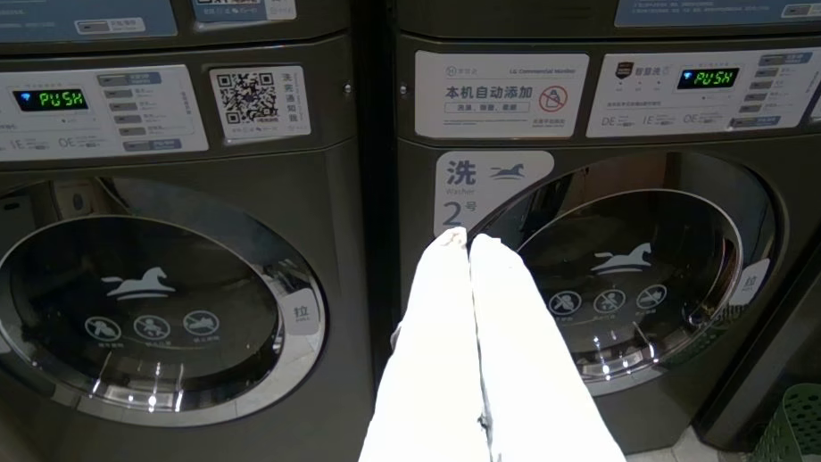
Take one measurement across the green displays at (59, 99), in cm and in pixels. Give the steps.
True span: about 7.2 cm
Edges: (16, 101), (85, 99)
Span in pixels = sqrt((85 - 16)^2 + (101 - 99)^2) = 69 px
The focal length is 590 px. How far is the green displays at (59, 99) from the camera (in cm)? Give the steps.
Depth = focal length * true span / span in pixels = 590 * 7.2 / 69 = 61.6 cm
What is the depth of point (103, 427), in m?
1.09
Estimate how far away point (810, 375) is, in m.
1.15
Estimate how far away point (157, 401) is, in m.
1.03
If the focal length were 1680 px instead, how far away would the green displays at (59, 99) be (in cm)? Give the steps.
Depth = focal length * true span / span in pixels = 1680 * 7.2 / 69 = 175.3 cm
